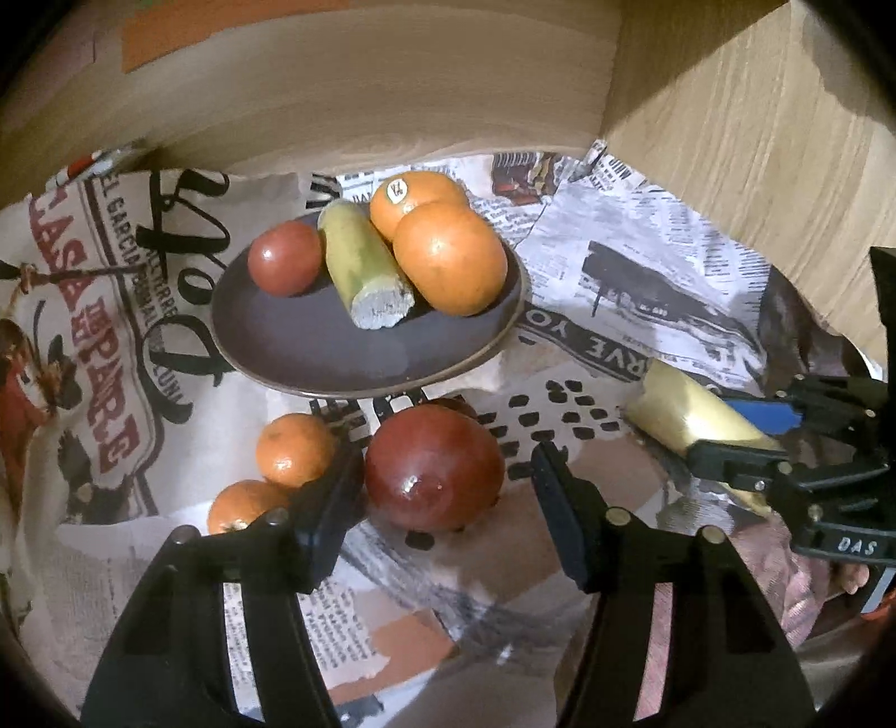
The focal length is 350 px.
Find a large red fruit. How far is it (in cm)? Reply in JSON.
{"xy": [434, 471], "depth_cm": 10.1}
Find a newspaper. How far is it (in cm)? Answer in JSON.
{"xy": [644, 269], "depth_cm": 25.1}
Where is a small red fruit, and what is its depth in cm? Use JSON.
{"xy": [284, 258], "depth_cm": 16.9}
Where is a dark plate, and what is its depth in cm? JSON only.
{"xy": [314, 359], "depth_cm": 16.2}
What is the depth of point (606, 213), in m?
0.33
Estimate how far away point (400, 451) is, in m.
0.10
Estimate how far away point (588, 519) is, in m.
0.07
